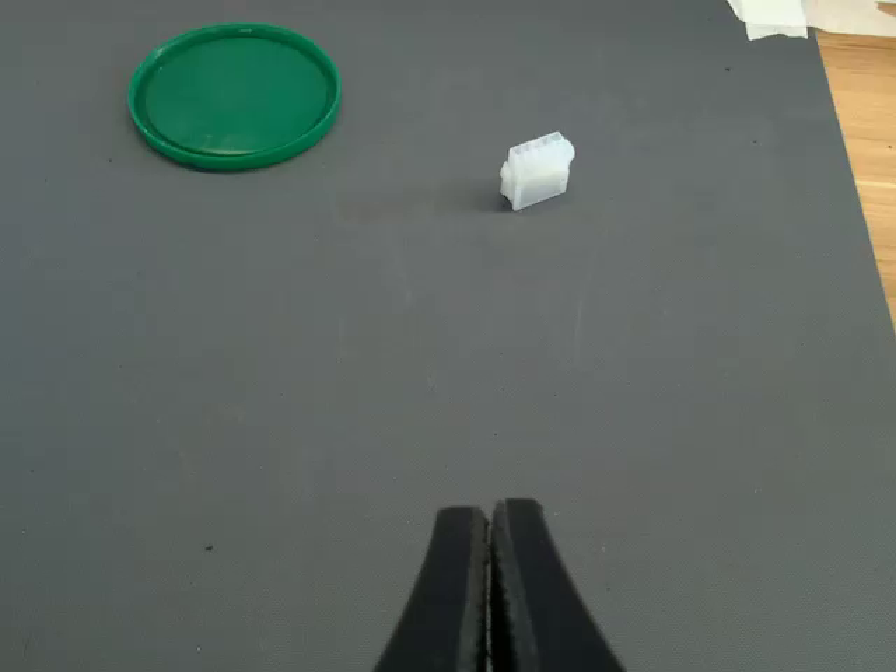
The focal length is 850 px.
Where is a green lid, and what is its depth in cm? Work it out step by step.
Pixel: (233, 94)
Edges: (128, 97), (340, 97)
Size in pixels = 340 - 128 = 212 px
Actual size ≈ 8.7 cm
Distance from the camera = focal length * actual size / size in pixels = 850 * 8.7 / 212 = 34.9 cm
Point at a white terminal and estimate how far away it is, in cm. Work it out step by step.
Pixel: (539, 172)
Edges: (500, 184), (575, 156)
Size in pixels = sqrt((575 - 500)^2 + (184 - 156)^2) = 80 px
Actual size ≈ 3.1 cm
Distance from the camera = focal length * actual size / size in pixels = 850 * 3.1 / 80 = 32.9 cm
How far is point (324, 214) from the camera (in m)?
0.334
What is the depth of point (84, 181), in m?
0.338
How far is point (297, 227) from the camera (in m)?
0.329
